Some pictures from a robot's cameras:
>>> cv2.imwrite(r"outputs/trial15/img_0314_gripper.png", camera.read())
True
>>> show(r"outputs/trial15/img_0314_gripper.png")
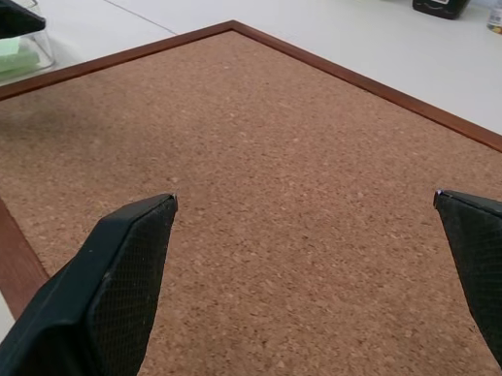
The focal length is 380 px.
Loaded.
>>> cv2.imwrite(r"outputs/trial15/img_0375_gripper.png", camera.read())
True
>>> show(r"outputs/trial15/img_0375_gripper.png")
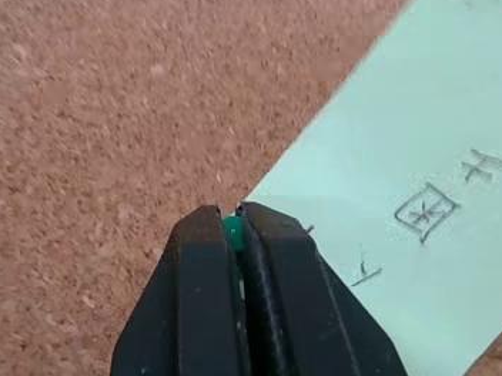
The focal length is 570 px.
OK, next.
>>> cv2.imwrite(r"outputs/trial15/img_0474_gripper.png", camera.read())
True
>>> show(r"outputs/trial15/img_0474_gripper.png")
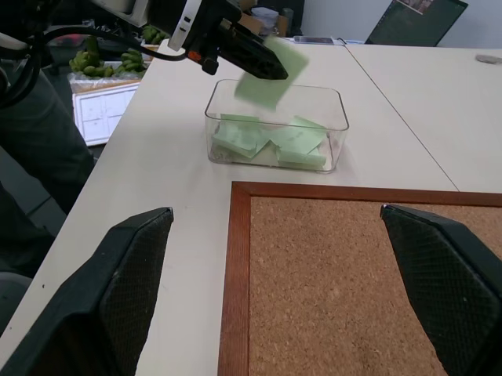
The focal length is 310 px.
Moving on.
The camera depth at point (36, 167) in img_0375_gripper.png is 119 millimeters.
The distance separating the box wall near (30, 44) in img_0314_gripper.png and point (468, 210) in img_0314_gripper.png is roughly 373 millimeters.
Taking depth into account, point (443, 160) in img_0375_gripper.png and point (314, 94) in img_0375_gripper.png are 46 millimeters apart.
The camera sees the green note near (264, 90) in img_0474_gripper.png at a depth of 311 millimeters.
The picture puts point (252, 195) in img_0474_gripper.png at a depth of 325 millimeters.
